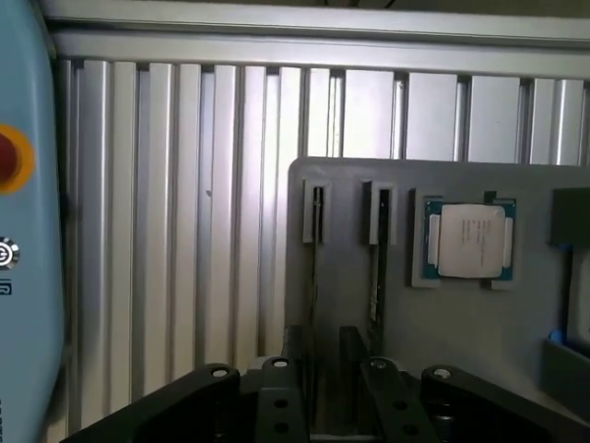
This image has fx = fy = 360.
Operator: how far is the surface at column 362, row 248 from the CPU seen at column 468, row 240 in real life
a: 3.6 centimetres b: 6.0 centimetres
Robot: b
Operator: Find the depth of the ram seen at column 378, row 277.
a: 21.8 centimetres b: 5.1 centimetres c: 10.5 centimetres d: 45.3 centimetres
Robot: a
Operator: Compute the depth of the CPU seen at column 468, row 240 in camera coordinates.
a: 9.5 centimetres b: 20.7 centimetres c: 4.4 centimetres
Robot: b
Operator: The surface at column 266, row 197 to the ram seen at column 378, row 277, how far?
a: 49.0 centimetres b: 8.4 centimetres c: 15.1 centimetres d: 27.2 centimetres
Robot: b
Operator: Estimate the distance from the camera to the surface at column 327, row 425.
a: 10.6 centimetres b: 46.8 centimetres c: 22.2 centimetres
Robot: c
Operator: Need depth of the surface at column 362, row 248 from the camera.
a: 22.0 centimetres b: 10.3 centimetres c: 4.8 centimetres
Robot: a
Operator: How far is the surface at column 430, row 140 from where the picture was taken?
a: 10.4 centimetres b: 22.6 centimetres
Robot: b
